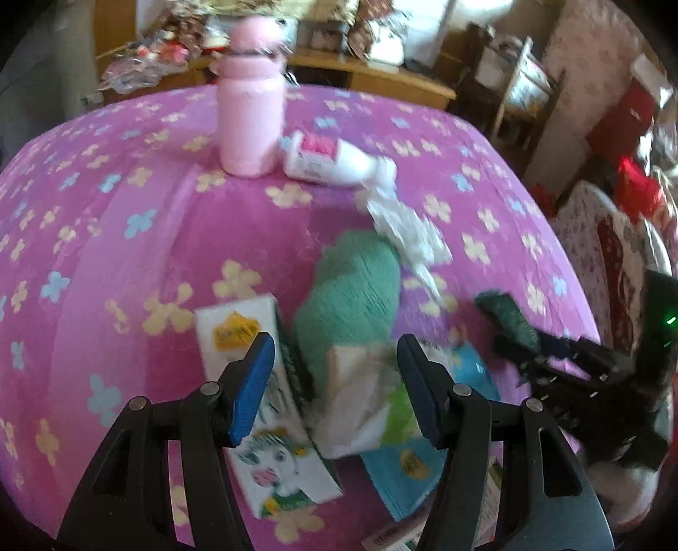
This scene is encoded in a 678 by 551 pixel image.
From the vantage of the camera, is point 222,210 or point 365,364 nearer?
point 365,364

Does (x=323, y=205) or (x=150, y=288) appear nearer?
(x=150, y=288)

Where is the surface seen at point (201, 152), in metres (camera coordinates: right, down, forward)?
(-0.167, -0.156, 0.268)

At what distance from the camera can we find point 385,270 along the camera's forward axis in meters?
0.17

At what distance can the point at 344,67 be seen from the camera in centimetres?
89.8

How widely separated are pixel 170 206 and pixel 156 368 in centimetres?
15.8

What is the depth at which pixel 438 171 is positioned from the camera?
0.34 meters

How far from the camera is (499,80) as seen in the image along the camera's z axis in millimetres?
832

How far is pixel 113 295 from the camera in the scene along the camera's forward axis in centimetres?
15.6

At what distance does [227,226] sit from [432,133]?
1.366 ft

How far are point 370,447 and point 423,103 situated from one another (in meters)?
1.41

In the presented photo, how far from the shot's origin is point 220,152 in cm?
23.6

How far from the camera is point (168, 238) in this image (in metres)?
0.20

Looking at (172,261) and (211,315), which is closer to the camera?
(211,315)

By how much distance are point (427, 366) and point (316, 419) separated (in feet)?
0.18

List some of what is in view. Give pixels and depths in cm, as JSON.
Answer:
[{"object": "blue carton", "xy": [406, 466], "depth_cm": 11.7}]

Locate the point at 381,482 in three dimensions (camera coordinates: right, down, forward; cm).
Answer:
(2.5, 11.2, 10.9)

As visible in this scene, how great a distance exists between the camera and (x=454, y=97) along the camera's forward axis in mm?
998
